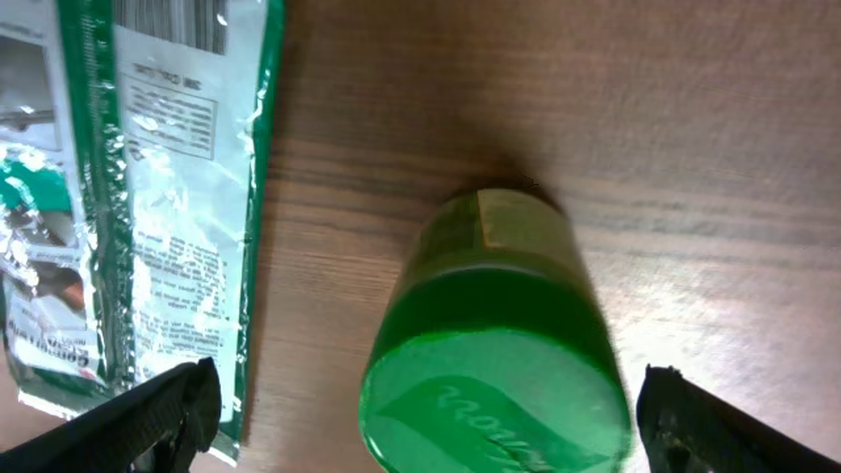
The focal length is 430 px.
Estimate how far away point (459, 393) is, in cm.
9.2
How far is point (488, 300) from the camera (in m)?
0.092
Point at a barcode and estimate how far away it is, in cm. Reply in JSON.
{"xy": [185, 21], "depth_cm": 13.5}
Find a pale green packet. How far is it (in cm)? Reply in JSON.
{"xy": [136, 124], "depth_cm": 15.4}
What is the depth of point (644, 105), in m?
0.140
